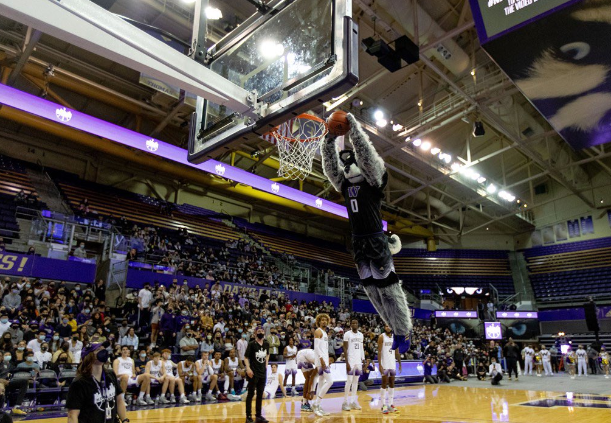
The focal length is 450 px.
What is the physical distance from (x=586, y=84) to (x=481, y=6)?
7.99 ft

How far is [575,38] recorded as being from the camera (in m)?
6.16

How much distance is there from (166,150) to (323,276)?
10725 millimetres

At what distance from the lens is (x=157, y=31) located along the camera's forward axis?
12.8 feet

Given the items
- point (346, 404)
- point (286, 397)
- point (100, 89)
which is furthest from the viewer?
point (100, 89)

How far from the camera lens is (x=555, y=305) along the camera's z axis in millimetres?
26753

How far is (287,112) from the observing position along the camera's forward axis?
11.0 ft

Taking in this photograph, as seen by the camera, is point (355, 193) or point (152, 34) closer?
point (355, 193)

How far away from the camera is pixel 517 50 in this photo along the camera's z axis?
645 centimetres

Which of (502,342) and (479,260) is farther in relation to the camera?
(479,260)

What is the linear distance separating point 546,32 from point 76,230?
13858 millimetres

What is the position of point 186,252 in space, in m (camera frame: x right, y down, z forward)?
(-4.78, 1.64, 18.00)

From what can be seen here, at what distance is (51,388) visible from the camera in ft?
27.4

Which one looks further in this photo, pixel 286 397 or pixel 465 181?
pixel 465 181

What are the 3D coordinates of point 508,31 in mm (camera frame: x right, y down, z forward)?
(2751, -2438, 6089)

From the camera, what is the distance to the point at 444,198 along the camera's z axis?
95.3 ft

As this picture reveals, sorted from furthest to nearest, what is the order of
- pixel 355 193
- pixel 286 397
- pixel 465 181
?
pixel 465 181 → pixel 286 397 → pixel 355 193

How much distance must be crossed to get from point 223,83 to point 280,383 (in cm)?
938

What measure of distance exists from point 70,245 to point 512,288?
85.8 ft

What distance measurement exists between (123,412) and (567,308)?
27503mm

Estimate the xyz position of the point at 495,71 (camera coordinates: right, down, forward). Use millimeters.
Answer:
(6906, -5074, 16306)

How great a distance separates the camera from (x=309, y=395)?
28.9ft

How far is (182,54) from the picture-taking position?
3.42 metres
